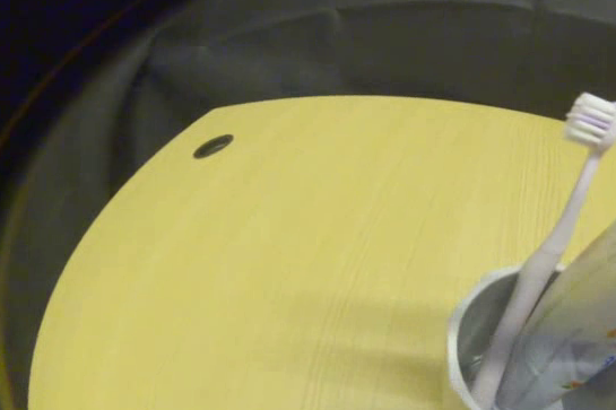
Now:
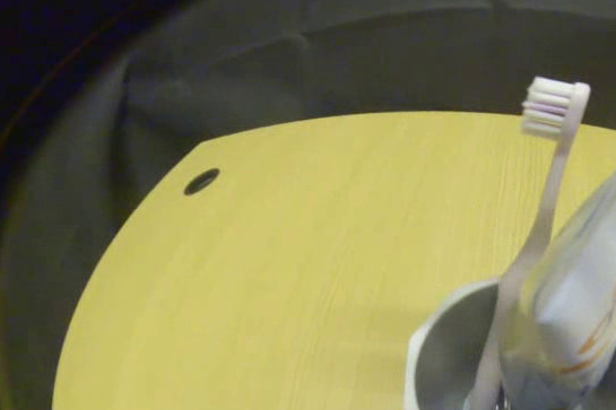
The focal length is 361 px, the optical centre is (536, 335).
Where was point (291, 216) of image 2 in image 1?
[310, 188]
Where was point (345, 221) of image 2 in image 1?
[369, 199]
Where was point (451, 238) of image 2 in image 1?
[477, 226]
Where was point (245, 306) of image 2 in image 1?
[259, 275]
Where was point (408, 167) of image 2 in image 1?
[432, 154]
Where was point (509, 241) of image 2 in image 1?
[531, 235]
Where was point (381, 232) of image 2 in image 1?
[407, 212]
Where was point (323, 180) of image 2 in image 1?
[344, 156]
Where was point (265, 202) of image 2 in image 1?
[281, 173]
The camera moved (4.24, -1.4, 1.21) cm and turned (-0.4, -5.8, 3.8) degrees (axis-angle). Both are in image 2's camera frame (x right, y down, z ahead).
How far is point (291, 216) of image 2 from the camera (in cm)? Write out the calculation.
Match in image 1: (310, 188)
Lens distortion: too large to triangulate
Depth by eye ≈ 27.2 cm
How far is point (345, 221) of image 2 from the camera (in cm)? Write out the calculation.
Match in image 1: (369, 199)
Lens distortion: too large to triangulate
Depth by eye ≈ 27.5 cm
